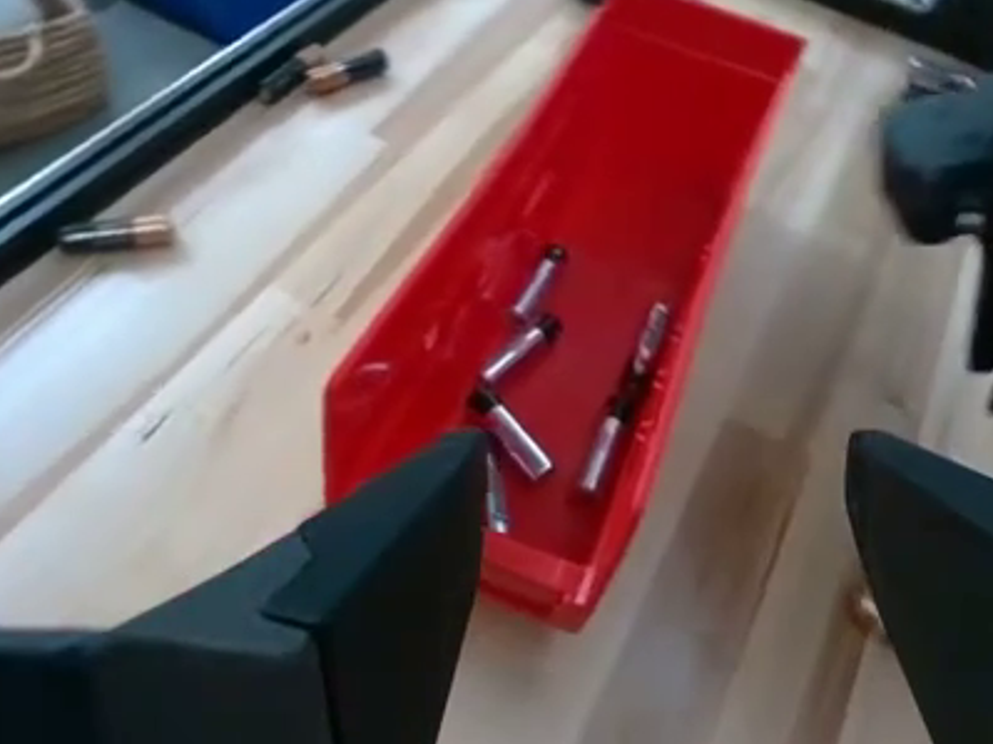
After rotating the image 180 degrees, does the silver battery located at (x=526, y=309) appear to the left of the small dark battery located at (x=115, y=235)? yes
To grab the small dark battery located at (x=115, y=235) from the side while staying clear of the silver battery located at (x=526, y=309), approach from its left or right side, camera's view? left
